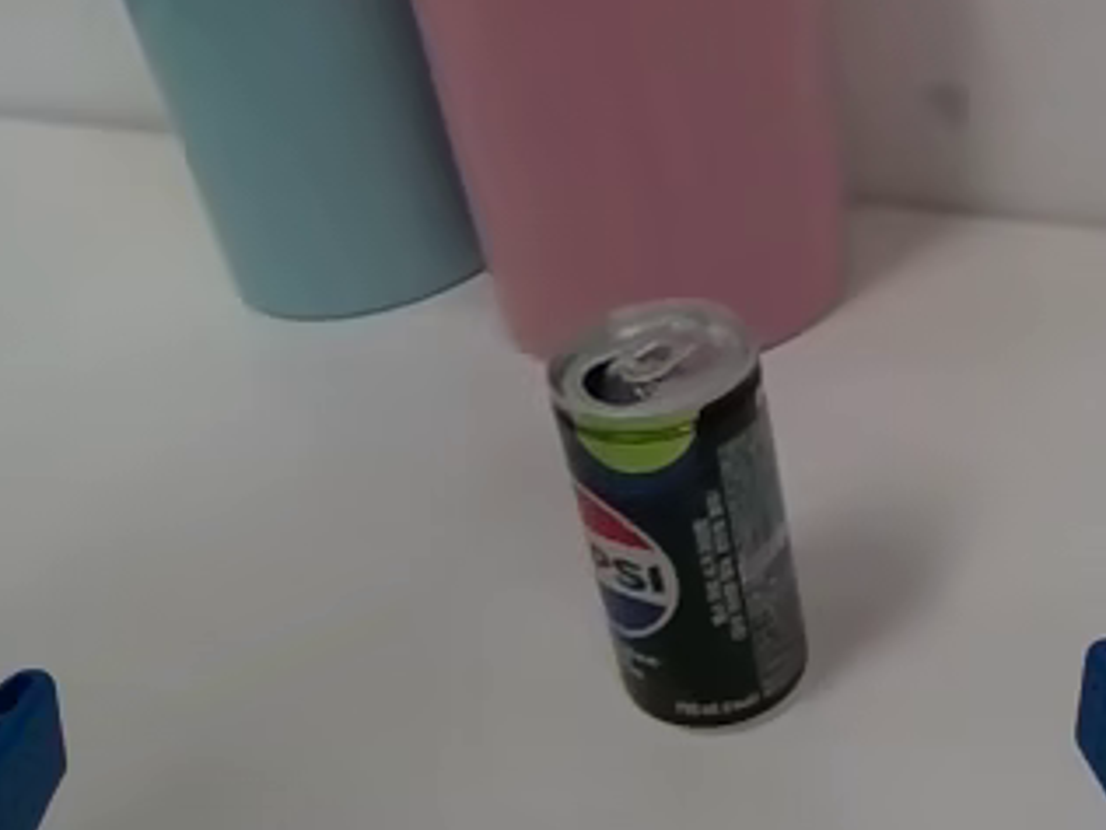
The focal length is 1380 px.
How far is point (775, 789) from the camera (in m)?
0.343
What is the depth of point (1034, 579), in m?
0.387
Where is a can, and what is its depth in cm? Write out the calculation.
Location: (677, 527)
Edge pixels: (642, 305), (714, 726)
Apparent span = sqrt((714 - 642)**2 + (726 - 305)**2) = 427 px
True span ~ 11.2 cm
Distance from the camera = focal length * true span / apparent span = 1380 * 11.2 / 427 = 36.2 cm
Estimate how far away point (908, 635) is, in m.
0.378
